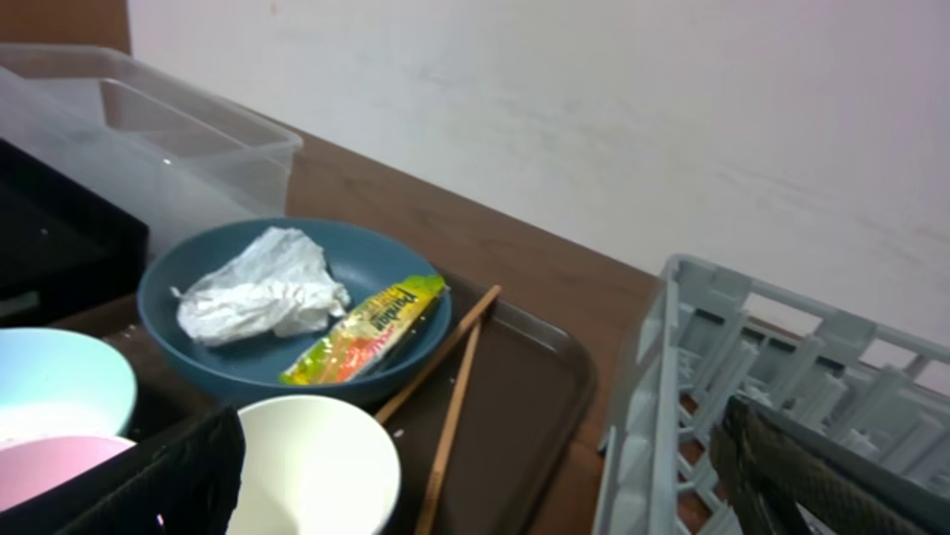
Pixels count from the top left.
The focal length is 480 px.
The bowl at pixel (245, 357) is on the left or the right of the end effector?
Answer:
Left.
from the fingertips, is the snack wrapper at pixel (361, 339) under 4 inches away
Yes or no?
Answer:
No.
How far across, left or right, is the brown serving tray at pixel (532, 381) from the jaws? A rough figure will do. Spell it out.
Answer:
Right two inches.
How much more must the gripper move forward for its fingers to be level with the brown serving tray? A rough figure will do. Spell it out.
Answer:
Nine inches.
what depth is the bowl at pixel (245, 357) at
A rough figure will do. Spell it out.
Answer:
Thirteen inches.
